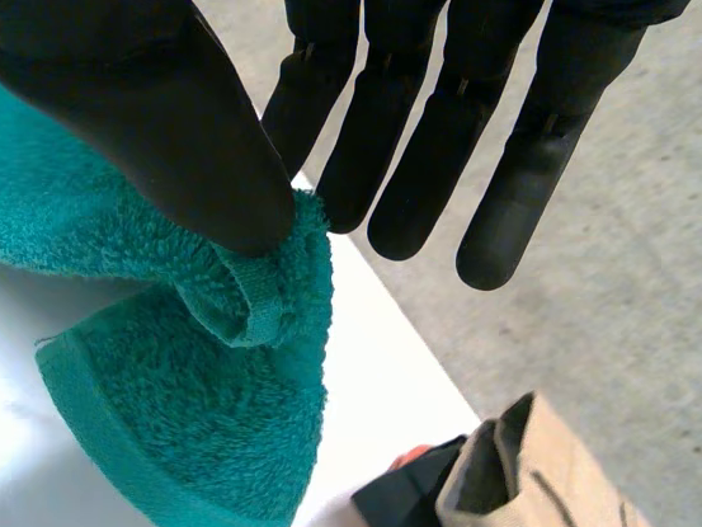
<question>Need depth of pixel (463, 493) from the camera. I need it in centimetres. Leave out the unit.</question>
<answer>29.8</answer>
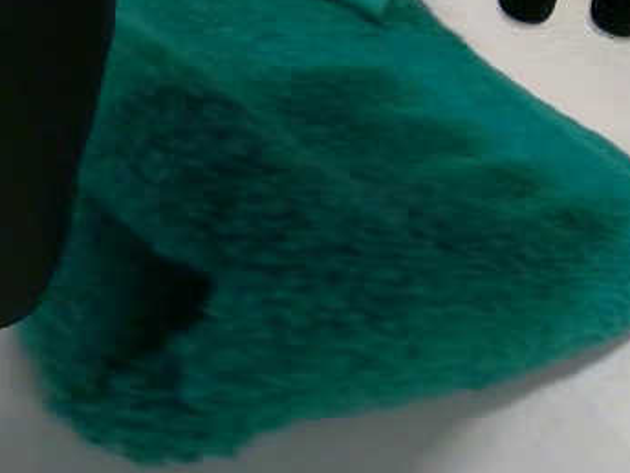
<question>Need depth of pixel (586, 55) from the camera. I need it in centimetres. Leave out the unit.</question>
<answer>43.7</answer>
